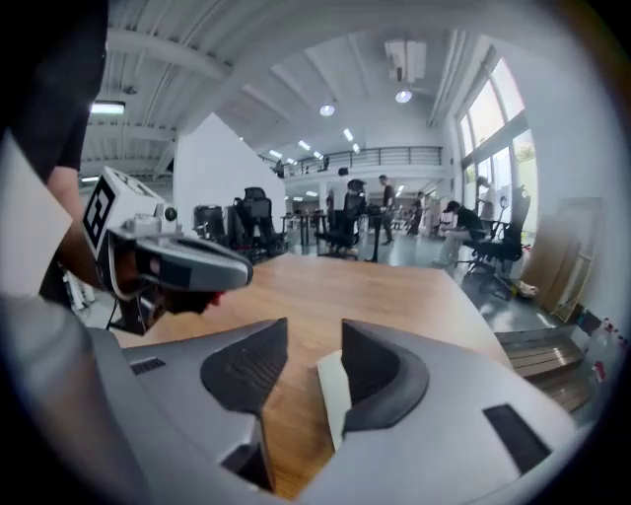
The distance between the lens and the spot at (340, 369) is 0.2 metres.
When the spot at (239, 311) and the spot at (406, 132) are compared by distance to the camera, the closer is the spot at (239, 311).
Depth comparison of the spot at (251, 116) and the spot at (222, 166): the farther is the spot at (251, 116).
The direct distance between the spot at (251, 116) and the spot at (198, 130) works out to 4.3 metres.
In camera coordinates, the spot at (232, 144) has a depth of 3.2 metres.
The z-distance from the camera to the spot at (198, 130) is 2.2 metres.
